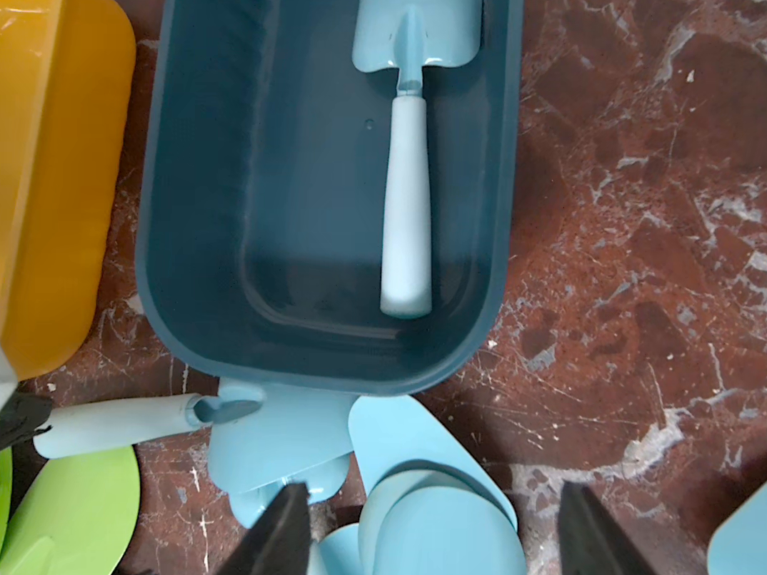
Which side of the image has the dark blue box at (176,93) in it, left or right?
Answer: left
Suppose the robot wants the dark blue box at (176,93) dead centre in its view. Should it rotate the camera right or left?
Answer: left
